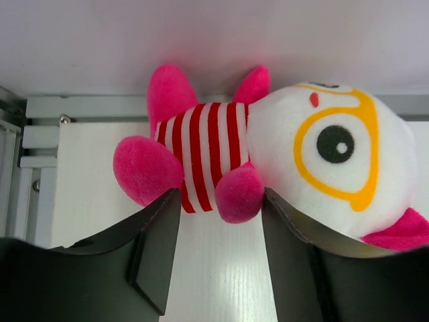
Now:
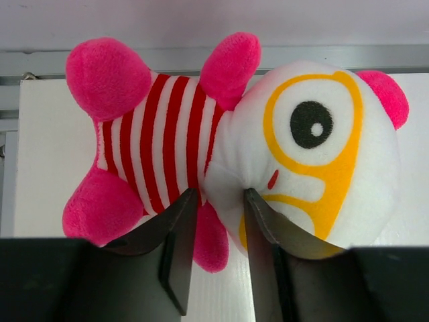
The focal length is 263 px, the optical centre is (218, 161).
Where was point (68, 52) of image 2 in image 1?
[101, 97]
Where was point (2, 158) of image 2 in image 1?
[36, 192]
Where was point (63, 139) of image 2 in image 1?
[97, 176]
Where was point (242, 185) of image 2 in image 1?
moved
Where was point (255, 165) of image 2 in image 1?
moved
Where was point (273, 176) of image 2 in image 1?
moved
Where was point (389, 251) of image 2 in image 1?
on the gripper
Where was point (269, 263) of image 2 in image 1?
on the gripper
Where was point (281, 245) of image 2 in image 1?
on the gripper
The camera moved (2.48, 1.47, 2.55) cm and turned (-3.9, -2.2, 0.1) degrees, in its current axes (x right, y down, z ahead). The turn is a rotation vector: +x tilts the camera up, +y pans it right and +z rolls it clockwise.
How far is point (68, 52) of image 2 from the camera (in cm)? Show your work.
Same point in image 1: (101, 97)
Lens distortion: small
Without the rotation = (101, 97) rotated by (3.9, 2.2, -0.1) degrees = (111, 79)
Parallax in x = 111 - 68 = 43 px
Pixels from centre = 111 - 218 = -107 px
Depth = (focal length * move right - pixels from centre * move ahead) / parallax = (263 * 2.48 - (-107) * 2.55) / 43 = (652.24 - (-272.85)) / 43 = 925.09 / 43 = 21.5 cm
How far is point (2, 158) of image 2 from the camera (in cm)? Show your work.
Same point in image 1: (36, 192)
Lens distortion: small
Without the rotation = (36, 192) rotated by (3.9, 2.2, -0.1) degrees = (52, 174)
Parallax in x = 52 - 2 = 50 px
Pixels from centre = 52 - 218 = -166 px
Depth = (focal length * move right - pixels from centre * move ahead) / parallax = (263 * 2.48 - (-166) * 2.55) / 50 = (652.24 - (-423.3)) / 50 = 1075.54 / 50 = 21.5 cm
